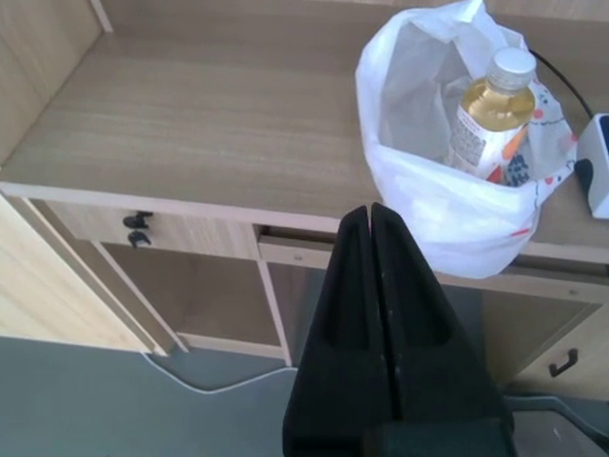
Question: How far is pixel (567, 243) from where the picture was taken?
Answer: 486 mm

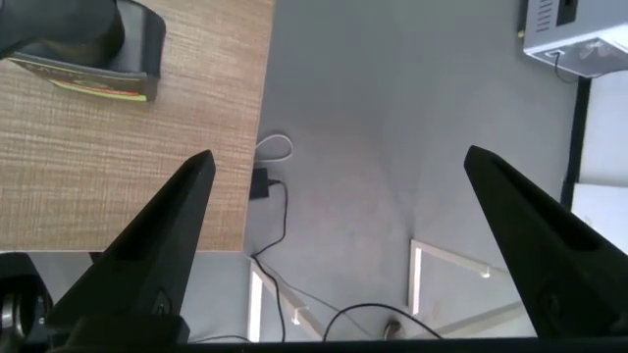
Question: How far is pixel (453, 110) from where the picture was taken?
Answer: 1475 mm

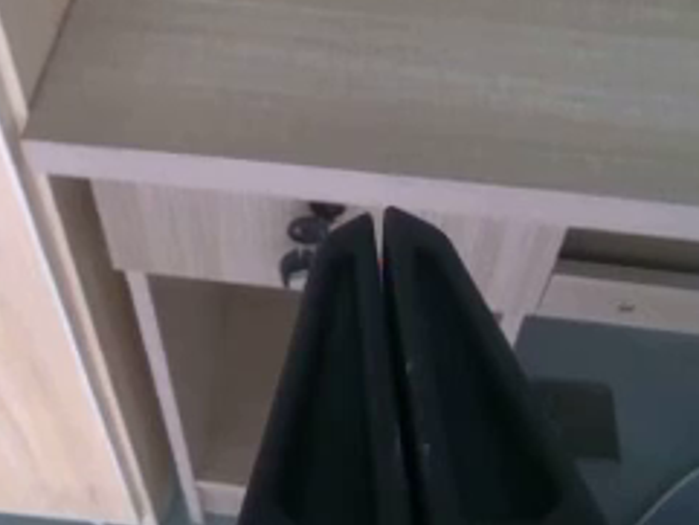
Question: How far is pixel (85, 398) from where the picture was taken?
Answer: 815 mm

